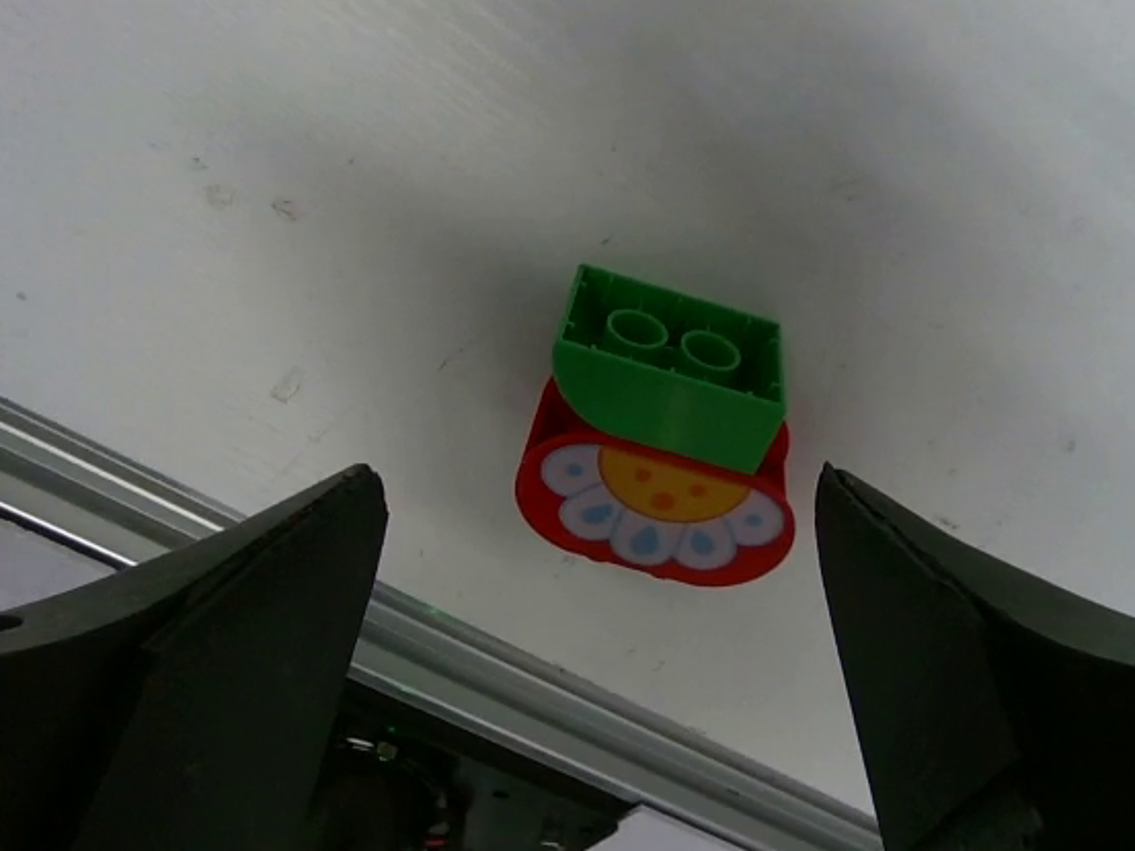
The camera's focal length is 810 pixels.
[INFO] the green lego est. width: 46 mm
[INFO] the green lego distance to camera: 153 mm
